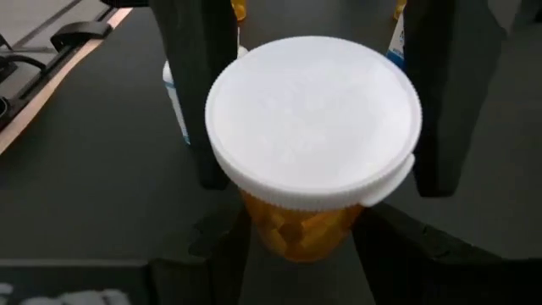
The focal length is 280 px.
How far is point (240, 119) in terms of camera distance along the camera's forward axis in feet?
0.197

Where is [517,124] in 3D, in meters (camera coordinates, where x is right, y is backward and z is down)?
(0.196, -0.217, -0.024)

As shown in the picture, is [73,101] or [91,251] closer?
[91,251]

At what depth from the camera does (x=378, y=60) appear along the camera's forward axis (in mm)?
69

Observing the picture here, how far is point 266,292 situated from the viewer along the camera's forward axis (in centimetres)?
14.0

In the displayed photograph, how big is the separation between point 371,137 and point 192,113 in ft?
0.164

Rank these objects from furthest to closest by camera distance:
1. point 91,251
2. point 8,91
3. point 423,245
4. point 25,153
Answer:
point 8,91 → point 25,153 → point 91,251 → point 423,245

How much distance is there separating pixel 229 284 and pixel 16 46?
2540 mm

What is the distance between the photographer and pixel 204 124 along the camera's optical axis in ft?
0.266

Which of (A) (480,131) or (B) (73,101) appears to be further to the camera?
(B) (73,101)

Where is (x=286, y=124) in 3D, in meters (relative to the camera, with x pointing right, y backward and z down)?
(0.003, -0.059, -0.006)

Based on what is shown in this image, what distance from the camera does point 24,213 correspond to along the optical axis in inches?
6.60

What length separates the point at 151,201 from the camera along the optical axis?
0.567 ft

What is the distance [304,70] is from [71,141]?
0.209 m

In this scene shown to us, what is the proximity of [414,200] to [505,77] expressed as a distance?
0.602 feet

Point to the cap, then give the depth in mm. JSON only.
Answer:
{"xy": [313, 119], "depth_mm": 60}

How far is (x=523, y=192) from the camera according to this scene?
6.99 inches

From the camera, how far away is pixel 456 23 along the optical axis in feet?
0.204
